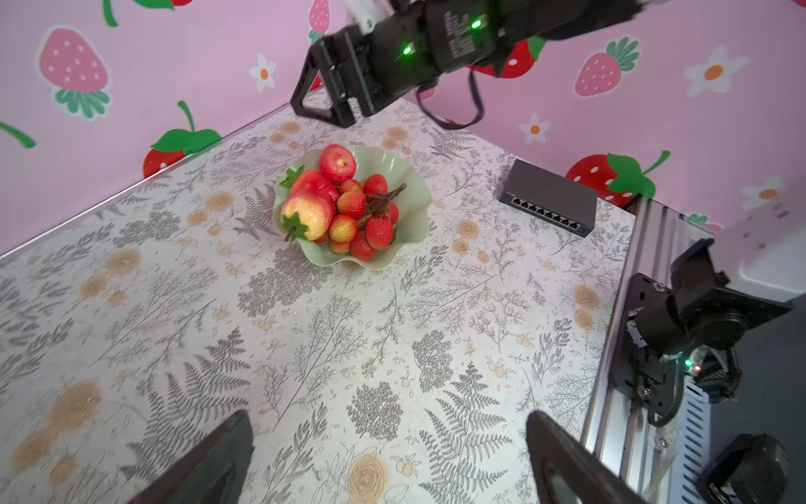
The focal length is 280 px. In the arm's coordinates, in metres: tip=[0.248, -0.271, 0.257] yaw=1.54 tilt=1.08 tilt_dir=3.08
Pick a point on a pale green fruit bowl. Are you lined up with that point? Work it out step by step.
Pale green fruit bowl: pixel (376, 160)
Going straight down, the gripper lands at: (375, 460)
Gap right in the picture ≈ -0.011 m
Gap up in the picture ≈ 0.378 m
Picture right, in the arm's axes = (cos(yaw), sin(yaw)) = (cos(1.54), sin(1.54)) = (0.031, 1.000)
Picture up, in the arm's axes = (-sin(yaw), cos(yaw)) = (-1.000, 0.031)
Move = gap right · picture right + gap up · picture up = -0.011 · (0.031, 1.000) + 0.378 · (-1.000, 0.031) = (-0.378, 0.001) m
Goal = tip + move = (0.248, -0.271) + (-0.378, 0.001) = (-0.130, -0.270) m
Distance to move = √((-0.378)² + 0.001²) = 0.378 m
Lined up (within 0.02 m)? 0.378 ≥ 0.02, so no
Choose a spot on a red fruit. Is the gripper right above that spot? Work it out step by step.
Red fruit: pixel (337, 161)
Going straight down, the gripper lands at: (375, 460)
Gap right in the picture ≈ -0.065 m
Gap up in the picture ≈ 0.330 m
Picture right, in the arm's axes = (cos(yaw), sin(yaw)) = (cos(1.54), sin(1.54)) = (0.031, 1.000)
Picture up, in the arm's axes = (-sin(yaw), cos(yaw)) = (-1.000, 0.031)
Move = gap right · picture right + gap up · picture up = -0.065 · (0.031, 1.000) + 0.330 · (-1.000, 0.031) = (-0.332, -0.055) m
Goal = tip + move = (0.248, -0.271) + (-0.332, -0.055) = (-0.084, -0.326) m
Distance to move = √((-0.332)² + (-0.055)²) = 0.337 m
Lined up (within 0.02 m)? 0.337 ≥ 0.02, so no
